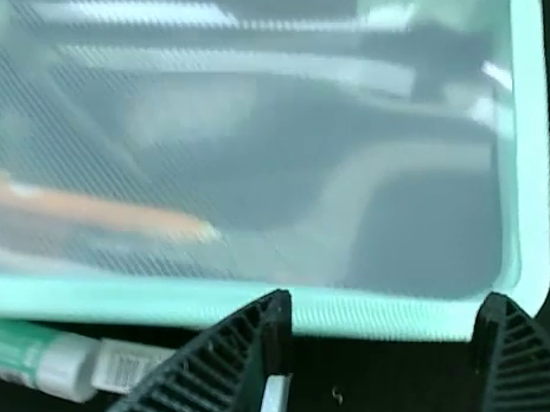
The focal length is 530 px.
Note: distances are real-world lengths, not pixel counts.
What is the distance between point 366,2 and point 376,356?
0.142 meters

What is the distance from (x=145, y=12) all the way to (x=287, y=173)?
0.098m

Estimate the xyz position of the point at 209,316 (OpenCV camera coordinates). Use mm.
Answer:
(-20, 34, 166)

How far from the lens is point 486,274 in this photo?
178 mm

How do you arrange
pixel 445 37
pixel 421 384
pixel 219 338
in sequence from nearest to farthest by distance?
1. pixel 219 338
2. pixel 421 384
3. pixel 445 37

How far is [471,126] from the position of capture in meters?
0.196

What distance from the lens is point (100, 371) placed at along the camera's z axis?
18.2 cm

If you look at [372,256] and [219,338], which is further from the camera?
[372,256]

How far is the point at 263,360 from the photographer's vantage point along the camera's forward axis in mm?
123

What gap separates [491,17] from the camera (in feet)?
0.685

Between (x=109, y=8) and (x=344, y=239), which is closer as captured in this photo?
(x=344, y=239)

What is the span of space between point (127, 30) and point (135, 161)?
6.1cm

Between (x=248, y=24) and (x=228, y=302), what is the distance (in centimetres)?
12.1

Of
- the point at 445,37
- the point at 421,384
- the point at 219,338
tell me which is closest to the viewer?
the point at 219,338

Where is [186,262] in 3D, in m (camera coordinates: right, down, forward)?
(-0.032, 0.021, 0.199)

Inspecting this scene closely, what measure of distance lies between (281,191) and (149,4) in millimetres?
105

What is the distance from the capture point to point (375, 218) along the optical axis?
192 mm

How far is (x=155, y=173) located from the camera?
214 millimetres

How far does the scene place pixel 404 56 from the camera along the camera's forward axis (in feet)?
0.691

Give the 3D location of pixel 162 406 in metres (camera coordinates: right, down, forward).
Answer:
(-0.020, 0.036, 0.097)

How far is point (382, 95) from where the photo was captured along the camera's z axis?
0.207 m

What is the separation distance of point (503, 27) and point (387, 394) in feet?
0.481

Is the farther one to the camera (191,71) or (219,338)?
(191,71)
